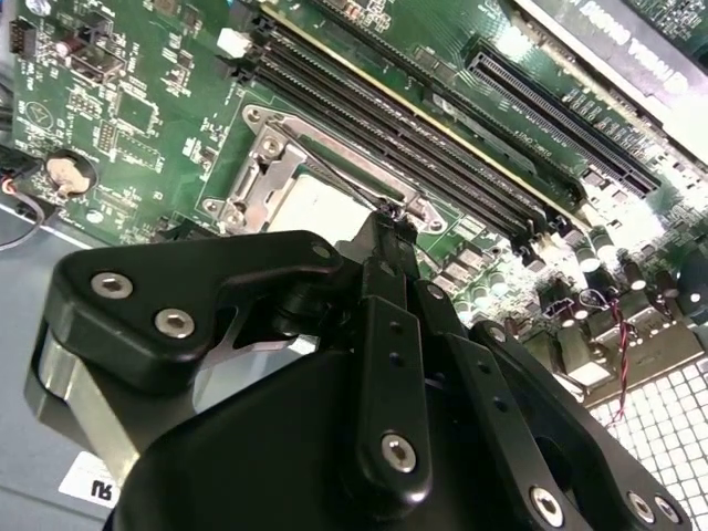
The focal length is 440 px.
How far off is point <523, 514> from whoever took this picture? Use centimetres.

Close to 6.1 centimetres.

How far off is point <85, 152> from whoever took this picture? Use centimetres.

20.6 centimetres.

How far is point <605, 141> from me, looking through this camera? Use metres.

Somewhere near 0.159 metres.

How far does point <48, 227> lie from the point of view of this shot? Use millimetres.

Depth: 234 millimetres.

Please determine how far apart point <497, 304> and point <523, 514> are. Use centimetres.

Around 18.0 centimetres.

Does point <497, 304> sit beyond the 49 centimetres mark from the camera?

no

